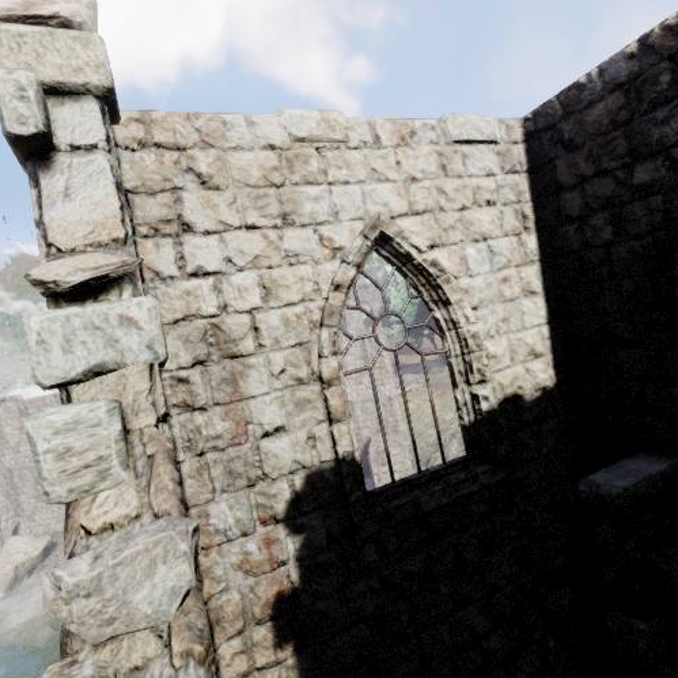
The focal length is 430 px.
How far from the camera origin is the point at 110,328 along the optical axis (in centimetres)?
218

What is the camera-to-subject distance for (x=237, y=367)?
4247mm

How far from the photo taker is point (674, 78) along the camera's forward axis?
13.7ft

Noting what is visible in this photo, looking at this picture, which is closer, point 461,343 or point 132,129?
point 132,129

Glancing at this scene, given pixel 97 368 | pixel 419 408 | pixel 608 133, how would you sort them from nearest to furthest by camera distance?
pixel 97 368 → pixel 608 133 → pixel 419 408

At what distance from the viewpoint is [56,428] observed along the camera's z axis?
71.2 inches

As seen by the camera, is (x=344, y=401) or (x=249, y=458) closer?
(x=249, y=458)

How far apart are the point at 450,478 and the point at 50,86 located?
4.98 m

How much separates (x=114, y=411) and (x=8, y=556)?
34390mm

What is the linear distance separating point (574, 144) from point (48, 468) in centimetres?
614

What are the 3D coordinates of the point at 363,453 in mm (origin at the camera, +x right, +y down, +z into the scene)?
(1673, 7592, 29187)

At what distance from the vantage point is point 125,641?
145 centimetres

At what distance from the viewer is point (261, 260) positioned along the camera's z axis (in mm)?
4414

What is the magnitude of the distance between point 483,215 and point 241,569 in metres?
4.88

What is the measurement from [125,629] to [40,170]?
2259mm

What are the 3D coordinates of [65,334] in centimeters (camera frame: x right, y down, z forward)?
(-129, -2, 210)

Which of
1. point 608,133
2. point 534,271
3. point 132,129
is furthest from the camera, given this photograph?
point 534,271

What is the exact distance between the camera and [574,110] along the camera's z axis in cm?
520

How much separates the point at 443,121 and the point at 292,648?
6.11 meters

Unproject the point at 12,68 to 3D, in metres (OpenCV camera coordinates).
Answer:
(-1.64, -1.37, 2.21)

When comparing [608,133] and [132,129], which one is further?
[608,133]

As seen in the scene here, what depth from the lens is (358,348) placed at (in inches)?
1148

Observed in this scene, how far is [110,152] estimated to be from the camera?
253 centimetres
